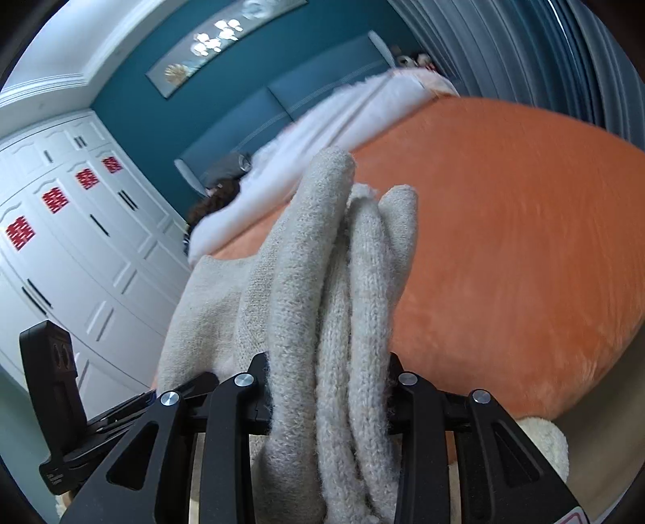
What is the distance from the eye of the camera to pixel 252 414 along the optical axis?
0.071 m

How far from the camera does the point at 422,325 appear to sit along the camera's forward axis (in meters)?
0.352

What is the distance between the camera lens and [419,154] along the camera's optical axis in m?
0.739

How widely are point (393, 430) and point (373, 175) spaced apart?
2.802 ft

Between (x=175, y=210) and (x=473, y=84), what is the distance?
298.9 centimetres

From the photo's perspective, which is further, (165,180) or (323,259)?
(165,180)

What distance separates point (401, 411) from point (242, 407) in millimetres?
54

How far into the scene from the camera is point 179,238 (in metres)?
2.190

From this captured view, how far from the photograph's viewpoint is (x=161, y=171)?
1957mm

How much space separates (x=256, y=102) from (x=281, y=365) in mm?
2179

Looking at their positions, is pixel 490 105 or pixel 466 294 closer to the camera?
pixel 466 294

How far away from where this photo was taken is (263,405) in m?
0.076

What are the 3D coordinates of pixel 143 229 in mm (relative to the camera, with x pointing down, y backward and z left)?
(-371, -1758, 1592)

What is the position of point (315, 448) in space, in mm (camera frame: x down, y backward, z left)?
(61, -70, 3)

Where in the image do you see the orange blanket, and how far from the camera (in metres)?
(524,242), 0.318 metres

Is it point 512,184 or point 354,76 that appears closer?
point 512,184

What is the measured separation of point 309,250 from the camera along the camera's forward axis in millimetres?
98

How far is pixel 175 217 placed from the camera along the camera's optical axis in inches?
88.12
